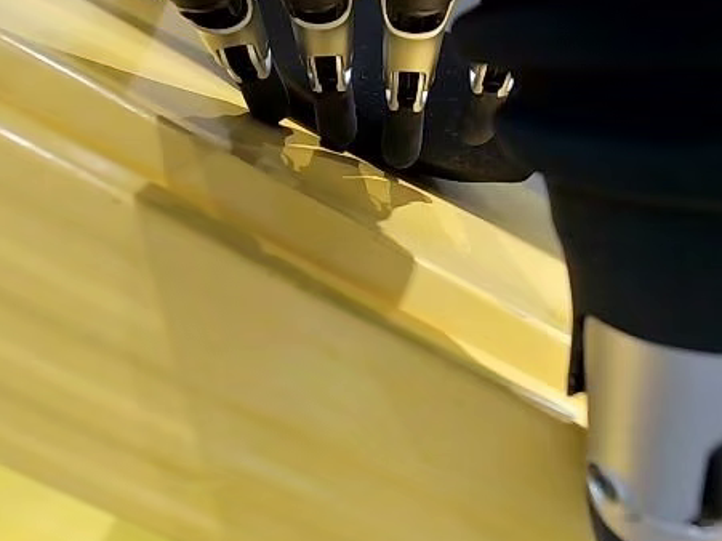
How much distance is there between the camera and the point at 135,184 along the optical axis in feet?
0.27

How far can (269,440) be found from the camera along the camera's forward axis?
0.313ft

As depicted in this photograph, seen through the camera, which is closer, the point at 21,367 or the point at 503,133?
the point at 503,133

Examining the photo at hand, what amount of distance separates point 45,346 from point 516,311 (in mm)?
85

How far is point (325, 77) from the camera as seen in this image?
15.8 centimetres

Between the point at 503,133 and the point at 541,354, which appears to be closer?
the point at 503,133

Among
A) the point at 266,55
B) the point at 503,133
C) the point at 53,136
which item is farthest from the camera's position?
the point at 266,55

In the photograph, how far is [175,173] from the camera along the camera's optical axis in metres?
0.09

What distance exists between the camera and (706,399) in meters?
0.06

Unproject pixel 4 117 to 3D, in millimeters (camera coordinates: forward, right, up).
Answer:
(81, -58, 25)

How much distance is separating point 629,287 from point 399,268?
0.124 feet

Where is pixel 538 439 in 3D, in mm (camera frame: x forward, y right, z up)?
(92, 32, -30)

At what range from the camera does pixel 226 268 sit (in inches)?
3.33

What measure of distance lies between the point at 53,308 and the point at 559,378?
0.304 feet

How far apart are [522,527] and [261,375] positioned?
5.8cm

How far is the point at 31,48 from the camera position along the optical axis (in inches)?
3.37

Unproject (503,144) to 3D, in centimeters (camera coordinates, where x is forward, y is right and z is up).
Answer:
(6.4, 1.8, 1.6)

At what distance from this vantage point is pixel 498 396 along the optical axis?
8.9 cm

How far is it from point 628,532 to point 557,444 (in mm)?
18

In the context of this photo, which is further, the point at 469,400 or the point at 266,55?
the point at 266,55

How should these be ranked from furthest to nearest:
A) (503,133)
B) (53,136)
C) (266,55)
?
(266,55), (53,136), (503,133)

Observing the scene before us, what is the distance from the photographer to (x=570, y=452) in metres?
0.09
